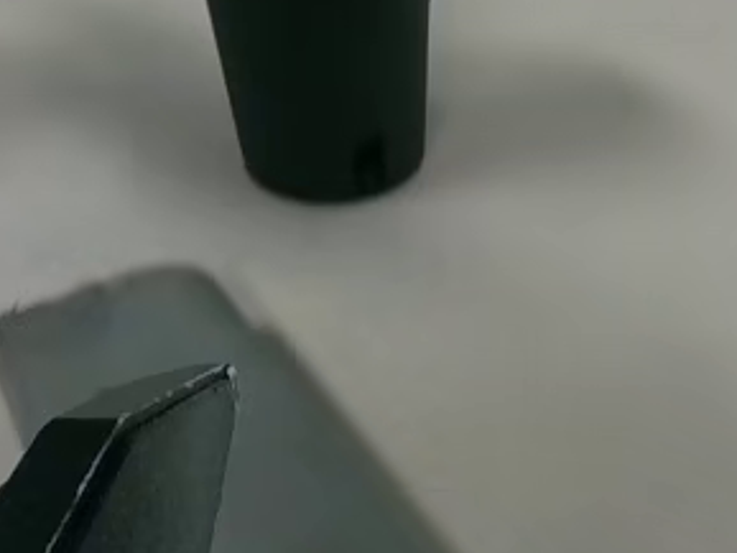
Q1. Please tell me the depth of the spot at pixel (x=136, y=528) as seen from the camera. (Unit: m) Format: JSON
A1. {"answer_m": 0.080}

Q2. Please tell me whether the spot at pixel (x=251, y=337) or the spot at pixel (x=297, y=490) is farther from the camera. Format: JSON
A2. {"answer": "spot at pixel (x=251, y=337)"}

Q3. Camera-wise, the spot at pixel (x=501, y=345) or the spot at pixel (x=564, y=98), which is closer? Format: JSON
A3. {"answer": "spot at pixel (x=501, y=345)"}

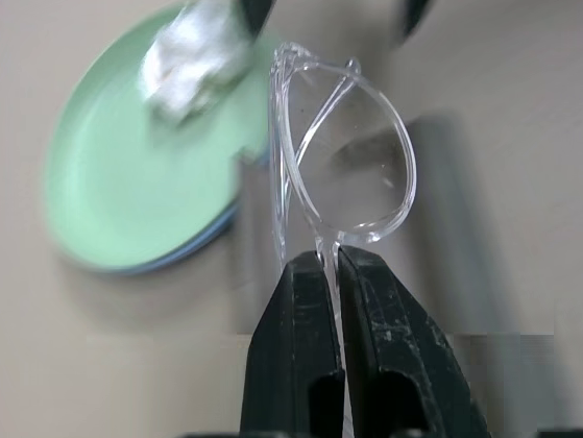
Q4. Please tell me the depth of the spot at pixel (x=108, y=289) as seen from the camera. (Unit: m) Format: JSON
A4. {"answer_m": 0.267}

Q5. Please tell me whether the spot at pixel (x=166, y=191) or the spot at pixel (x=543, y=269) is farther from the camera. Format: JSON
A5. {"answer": "spot at pixel (x=166, y=191)"}

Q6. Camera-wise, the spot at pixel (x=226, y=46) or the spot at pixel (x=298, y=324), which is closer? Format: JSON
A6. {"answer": "spot at pixel (x=298, y=324)"}

